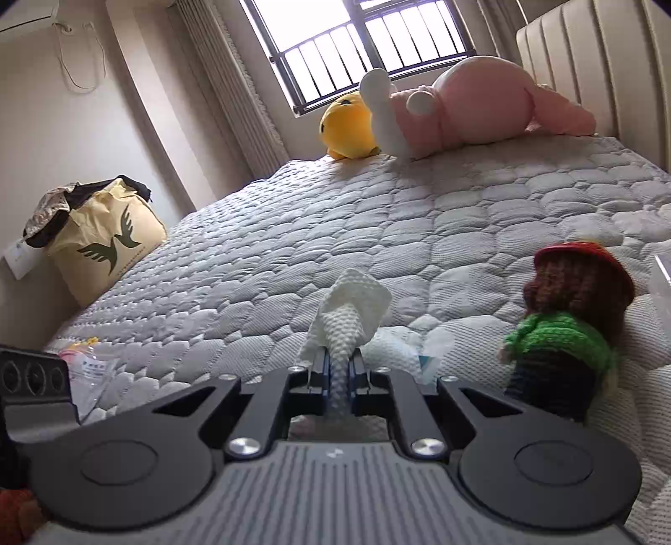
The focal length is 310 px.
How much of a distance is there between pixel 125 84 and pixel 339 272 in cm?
210.6

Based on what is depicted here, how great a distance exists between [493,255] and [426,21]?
82.60 inches

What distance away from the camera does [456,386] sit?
0.257 ft

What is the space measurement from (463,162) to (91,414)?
75.2 centimetres

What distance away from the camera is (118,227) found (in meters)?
1.025

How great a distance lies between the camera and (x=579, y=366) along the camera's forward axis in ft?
0.380

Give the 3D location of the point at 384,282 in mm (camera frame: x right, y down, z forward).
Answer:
(49, 1, 312)

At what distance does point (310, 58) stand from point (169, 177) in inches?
50.94

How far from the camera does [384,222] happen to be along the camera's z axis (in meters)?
0.445

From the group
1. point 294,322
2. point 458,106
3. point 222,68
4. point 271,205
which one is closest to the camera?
point 294,322

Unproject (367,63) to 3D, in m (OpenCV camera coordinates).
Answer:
(0.216, -1.483, 1.745)

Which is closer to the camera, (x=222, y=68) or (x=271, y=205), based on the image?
(x=271, y=205)

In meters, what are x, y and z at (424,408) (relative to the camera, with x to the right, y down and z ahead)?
(0.022, 0.031, 0.070)

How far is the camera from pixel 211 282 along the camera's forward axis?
1.740 feet

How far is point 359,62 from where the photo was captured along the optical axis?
69.14 inches

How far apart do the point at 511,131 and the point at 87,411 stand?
91.1cm

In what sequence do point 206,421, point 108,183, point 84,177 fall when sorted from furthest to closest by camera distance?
point 84,177 → point 108,183 → point 206,421

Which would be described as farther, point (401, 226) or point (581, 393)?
point (401, 226)

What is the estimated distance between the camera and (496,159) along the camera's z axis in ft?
1.586

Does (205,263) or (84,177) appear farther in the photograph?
(84,177)

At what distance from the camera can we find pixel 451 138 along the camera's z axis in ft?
1.952

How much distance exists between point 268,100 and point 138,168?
1.079 meters

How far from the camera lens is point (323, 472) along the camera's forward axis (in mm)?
50
